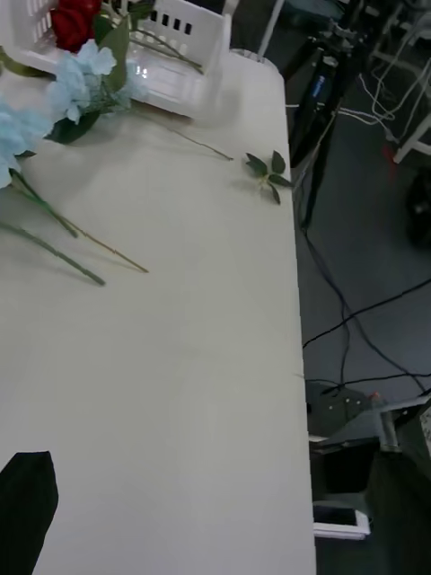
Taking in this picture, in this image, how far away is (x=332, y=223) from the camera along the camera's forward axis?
1.885 meters

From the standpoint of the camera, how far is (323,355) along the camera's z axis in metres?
1.398

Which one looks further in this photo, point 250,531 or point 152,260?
point 152,260

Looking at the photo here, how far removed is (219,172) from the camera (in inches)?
24.19

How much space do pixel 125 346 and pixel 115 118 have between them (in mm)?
434

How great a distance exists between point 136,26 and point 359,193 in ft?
5.724

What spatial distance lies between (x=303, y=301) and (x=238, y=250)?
42.18 inches

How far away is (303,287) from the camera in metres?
1.571

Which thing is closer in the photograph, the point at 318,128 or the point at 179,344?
the point at 179,344

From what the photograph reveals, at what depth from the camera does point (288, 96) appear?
255.2 cm

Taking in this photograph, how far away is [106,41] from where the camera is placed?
1.661 feet

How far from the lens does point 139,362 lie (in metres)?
0.381

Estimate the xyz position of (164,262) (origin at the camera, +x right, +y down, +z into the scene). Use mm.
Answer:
(-64, -33, 467)

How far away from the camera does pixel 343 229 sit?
1.881m

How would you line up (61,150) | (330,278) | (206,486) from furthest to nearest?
(330,278) → (61,150) → (206,486)

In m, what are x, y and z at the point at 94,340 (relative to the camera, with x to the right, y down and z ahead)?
(-0.129, 0.057, 0.381)

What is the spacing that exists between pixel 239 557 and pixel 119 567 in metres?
0.103

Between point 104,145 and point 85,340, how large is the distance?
1.126ft

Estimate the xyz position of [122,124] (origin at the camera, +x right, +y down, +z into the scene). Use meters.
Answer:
(-0.158, -0.285, 0.610)

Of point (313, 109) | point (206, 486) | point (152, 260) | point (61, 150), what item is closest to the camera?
point (206, 486)

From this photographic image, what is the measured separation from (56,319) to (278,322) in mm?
272

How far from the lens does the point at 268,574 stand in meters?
0.307

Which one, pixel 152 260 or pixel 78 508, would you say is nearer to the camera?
pixel 78 508
